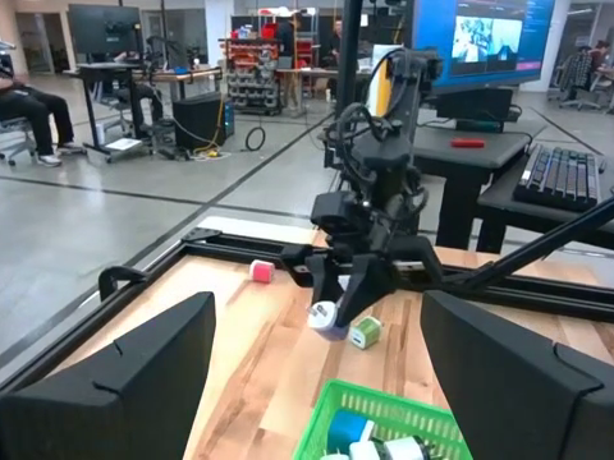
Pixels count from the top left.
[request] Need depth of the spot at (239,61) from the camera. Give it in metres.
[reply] 5.16
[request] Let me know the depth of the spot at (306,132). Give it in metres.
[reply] 5.55
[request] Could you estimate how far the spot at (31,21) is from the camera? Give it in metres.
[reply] 5.18
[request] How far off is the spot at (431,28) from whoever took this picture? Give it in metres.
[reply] 0.90
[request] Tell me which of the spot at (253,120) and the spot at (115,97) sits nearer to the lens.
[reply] spot at (115,97)
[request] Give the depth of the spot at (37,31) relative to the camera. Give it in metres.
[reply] 5.22
